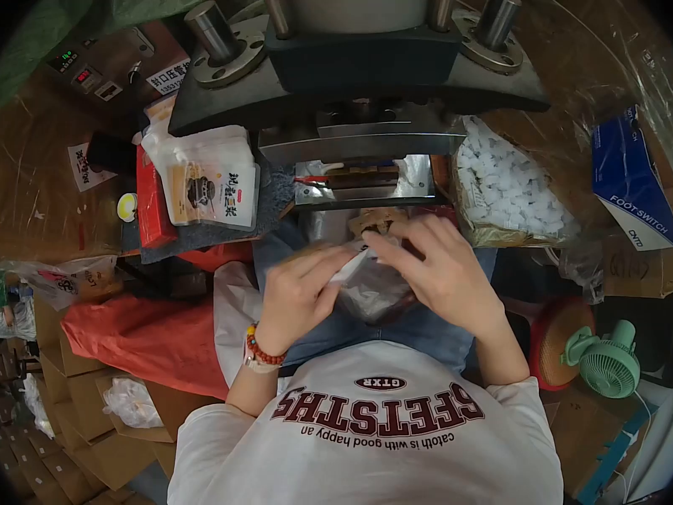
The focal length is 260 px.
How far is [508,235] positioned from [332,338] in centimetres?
39.0

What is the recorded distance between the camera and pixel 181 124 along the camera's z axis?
130 millimetres

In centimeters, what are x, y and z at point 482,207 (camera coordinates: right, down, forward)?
(22.0, -7.0, 34.3)

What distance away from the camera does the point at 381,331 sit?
53.0cm

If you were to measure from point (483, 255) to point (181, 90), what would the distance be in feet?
1.942

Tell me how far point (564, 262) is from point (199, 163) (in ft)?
2.294

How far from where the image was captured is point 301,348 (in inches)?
19.70

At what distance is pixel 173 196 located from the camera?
372 millimetres

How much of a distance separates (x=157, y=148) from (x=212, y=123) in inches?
12.99

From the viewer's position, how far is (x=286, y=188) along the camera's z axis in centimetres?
40.1

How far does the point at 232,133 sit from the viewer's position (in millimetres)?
350

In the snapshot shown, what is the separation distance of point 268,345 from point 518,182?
0.418 metres

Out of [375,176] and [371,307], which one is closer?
[375,176]

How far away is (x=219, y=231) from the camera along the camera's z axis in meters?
0.407

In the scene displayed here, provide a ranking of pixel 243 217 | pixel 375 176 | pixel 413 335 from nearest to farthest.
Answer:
pixel 375 176
pixel 243 217
pixel 413 335

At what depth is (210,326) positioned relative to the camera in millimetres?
813

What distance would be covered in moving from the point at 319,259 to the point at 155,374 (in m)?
0.527

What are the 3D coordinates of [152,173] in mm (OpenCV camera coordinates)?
(-344, -150, 378)

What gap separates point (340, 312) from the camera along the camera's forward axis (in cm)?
54.8

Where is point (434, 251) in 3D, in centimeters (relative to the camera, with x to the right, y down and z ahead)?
(8.1, -0.1, 20.5)

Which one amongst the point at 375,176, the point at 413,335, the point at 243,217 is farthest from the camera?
the point at 413,335
